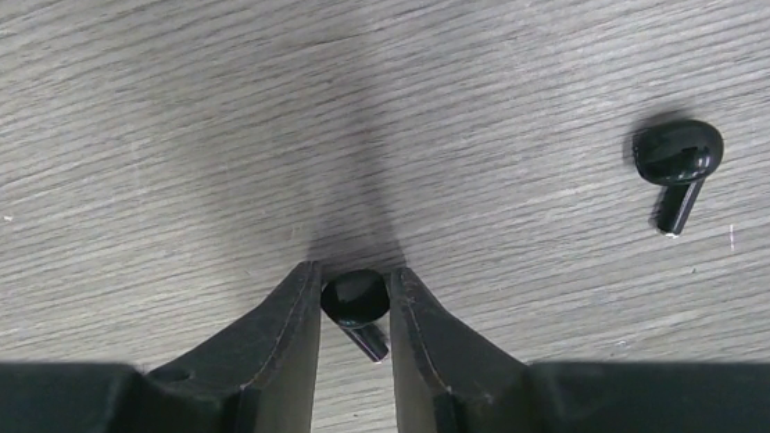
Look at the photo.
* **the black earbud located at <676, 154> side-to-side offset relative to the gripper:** 74 mm right.
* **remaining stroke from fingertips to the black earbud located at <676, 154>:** 8 mm.
